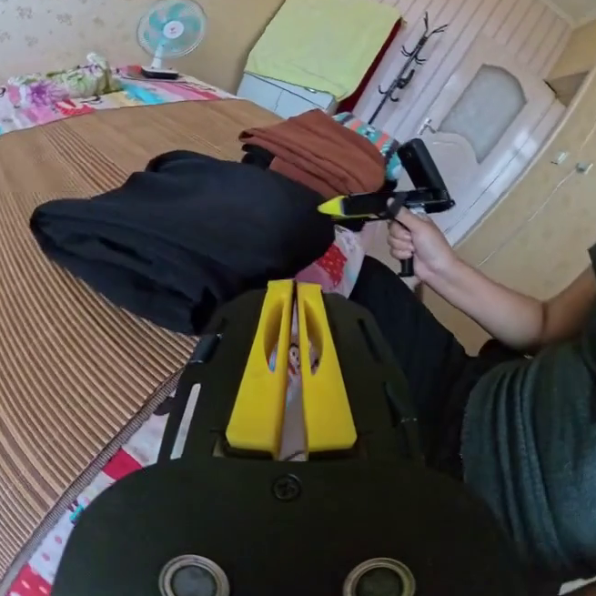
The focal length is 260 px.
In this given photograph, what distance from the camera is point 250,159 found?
503mm

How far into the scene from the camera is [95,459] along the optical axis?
0.460 feet

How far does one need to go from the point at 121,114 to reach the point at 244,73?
1410 mm

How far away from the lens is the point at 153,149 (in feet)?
1.47

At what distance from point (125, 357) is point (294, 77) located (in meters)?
1.85

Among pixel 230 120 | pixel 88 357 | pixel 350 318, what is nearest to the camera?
pixel 350 318

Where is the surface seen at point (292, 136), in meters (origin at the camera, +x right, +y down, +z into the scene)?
(-0.013, -0.365, 0.517)

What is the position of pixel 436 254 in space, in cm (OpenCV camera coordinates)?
(19.6, -6.0, 33.0)

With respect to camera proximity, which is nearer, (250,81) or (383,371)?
(383,371)

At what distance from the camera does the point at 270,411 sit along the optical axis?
0.07 meters

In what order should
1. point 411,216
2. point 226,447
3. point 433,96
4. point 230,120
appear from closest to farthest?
point 226,447 < point 411,216 < point 230,120 < point 433,96

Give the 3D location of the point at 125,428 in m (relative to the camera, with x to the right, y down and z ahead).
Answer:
(-0.143, 0.109, 0.169)

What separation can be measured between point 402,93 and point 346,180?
155.6 centimetres

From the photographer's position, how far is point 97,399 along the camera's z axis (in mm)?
172

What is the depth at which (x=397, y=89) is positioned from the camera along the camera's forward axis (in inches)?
52.03

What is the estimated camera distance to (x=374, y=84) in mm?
1318

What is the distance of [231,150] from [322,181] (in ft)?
0.85

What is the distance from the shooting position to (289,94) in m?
1.37

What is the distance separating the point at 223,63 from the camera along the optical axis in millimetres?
1225

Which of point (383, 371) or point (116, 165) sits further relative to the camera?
point (116, 165)

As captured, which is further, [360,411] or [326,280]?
[326,280]

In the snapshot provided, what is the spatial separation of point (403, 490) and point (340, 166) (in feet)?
1.79

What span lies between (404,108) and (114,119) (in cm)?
173.6
